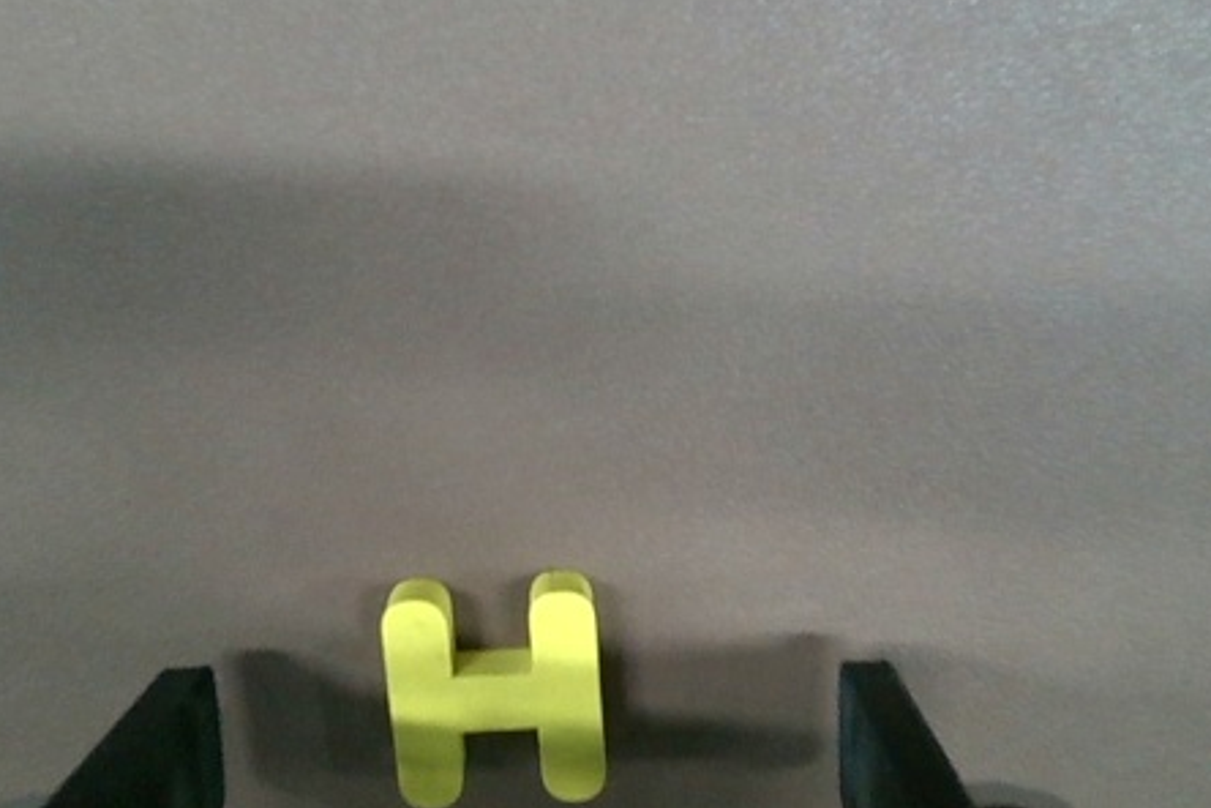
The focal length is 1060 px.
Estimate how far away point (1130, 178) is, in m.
0.14
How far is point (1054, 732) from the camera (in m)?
0.15
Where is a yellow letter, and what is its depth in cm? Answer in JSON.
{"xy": [544, 686], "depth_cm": 14.5}
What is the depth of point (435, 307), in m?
0.14
